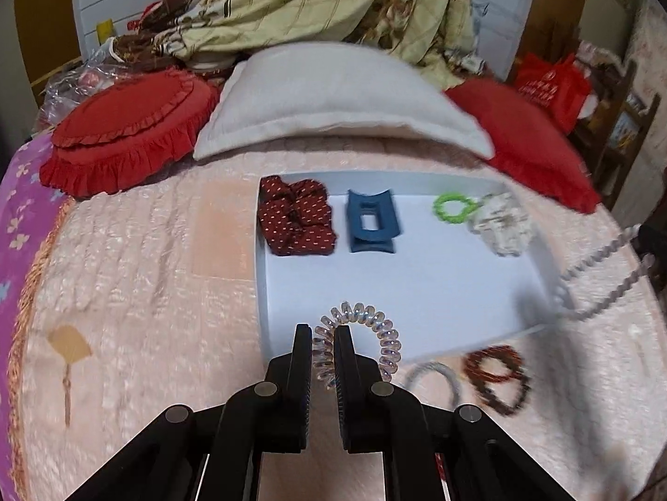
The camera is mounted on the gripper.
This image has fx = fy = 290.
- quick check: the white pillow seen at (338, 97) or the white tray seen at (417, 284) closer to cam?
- The white tray
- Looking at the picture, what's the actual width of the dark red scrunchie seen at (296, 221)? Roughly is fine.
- 70 millimetres
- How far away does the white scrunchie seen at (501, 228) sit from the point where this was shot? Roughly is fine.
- 288 millimetres
